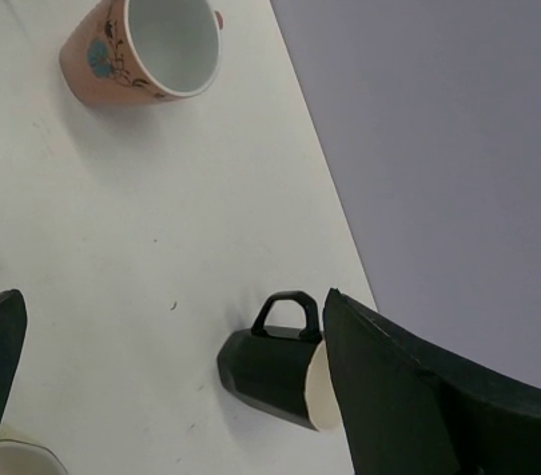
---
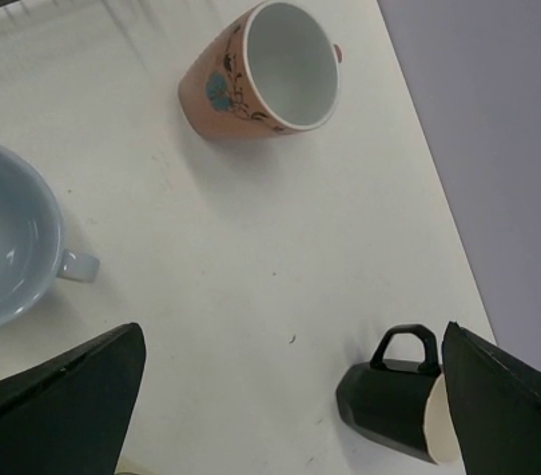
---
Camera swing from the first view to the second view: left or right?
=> left
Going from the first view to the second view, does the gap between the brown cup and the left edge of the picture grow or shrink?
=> grow
